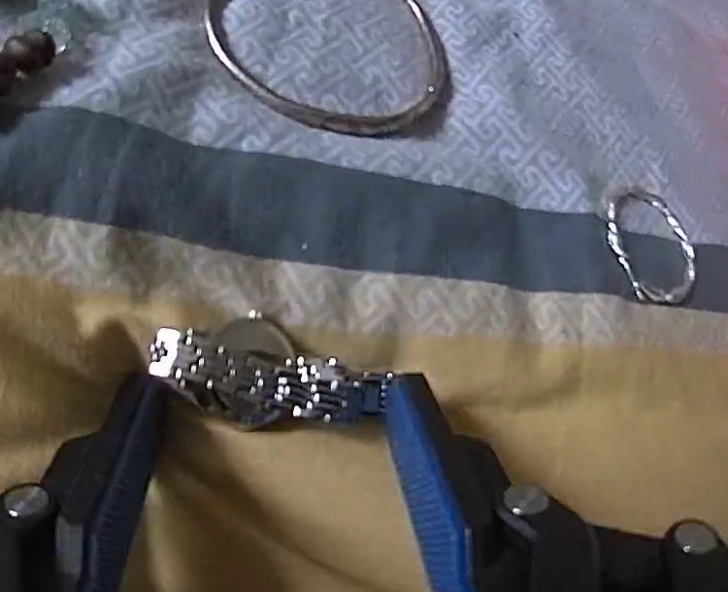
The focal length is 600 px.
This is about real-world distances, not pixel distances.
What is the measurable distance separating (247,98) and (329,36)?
35 mm

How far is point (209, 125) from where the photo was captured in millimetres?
126

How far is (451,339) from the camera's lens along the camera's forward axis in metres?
0.134

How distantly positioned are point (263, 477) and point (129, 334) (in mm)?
37

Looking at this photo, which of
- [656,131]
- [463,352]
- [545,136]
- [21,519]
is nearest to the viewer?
[21,519]

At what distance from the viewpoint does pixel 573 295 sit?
5.90 inches

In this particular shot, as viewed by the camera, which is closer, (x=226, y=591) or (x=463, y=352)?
(x=226, y=591)

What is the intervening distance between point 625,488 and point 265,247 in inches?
4.24

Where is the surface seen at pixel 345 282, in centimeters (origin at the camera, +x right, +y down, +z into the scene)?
(-0.4, -0.3, 12.8)

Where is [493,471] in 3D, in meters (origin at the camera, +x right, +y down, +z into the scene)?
(0.022, 0.029, 0.095)

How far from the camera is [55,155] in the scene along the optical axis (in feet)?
0.349

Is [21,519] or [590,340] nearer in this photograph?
[21,519]

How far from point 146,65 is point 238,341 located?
0.067 meters

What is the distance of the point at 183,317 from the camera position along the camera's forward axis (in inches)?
4.35

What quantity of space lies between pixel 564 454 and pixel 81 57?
5.74 inches

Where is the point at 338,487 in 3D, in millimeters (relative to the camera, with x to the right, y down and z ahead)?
(-4, 38, 113)

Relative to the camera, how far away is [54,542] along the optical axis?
70mm

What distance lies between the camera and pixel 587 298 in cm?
15.1

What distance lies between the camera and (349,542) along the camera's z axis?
111 mm

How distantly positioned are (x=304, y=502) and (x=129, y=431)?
0.122 feet

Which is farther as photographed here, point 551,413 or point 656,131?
point 656,131

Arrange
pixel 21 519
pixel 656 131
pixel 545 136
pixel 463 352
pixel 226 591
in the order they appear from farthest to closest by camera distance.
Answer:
pixel 656 131
pixel 545 136
pixel 463 352
pixel 226 591
pixel 21 519

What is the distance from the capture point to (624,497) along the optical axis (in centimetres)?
13.6
